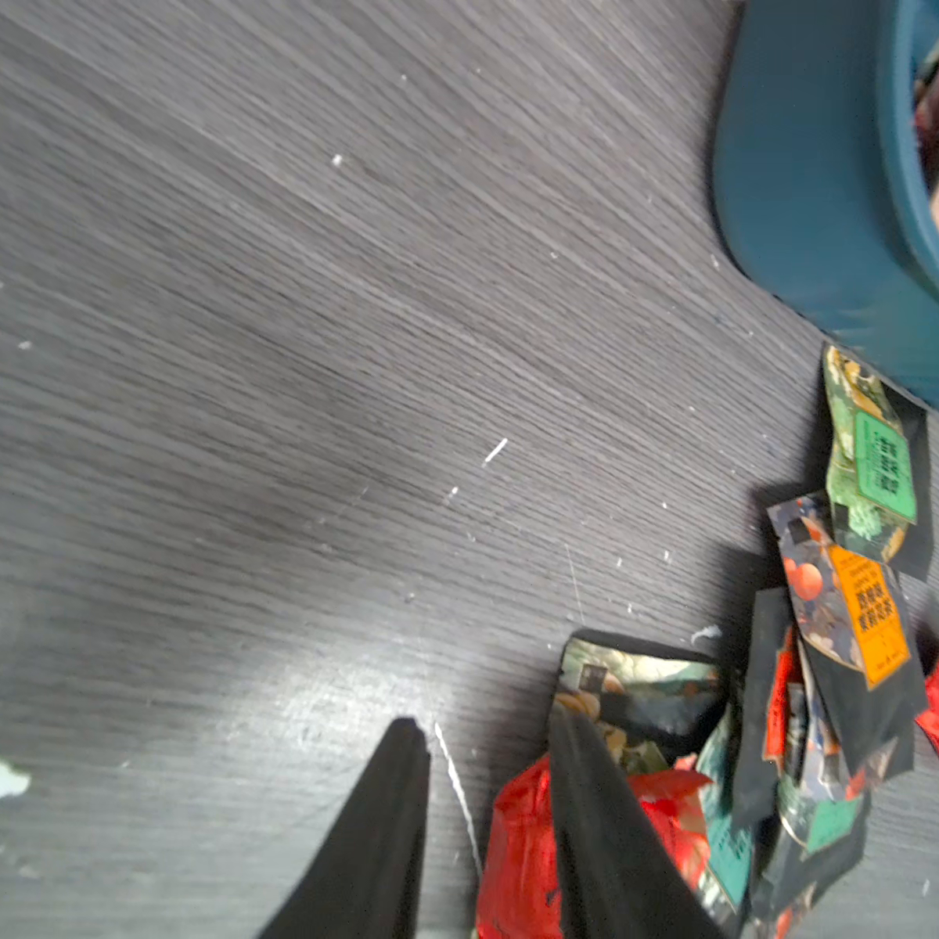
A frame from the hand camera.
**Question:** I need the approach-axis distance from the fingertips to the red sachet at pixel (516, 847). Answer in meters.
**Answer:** 0.018

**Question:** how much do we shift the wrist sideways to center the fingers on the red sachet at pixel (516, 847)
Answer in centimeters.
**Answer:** right 1.1

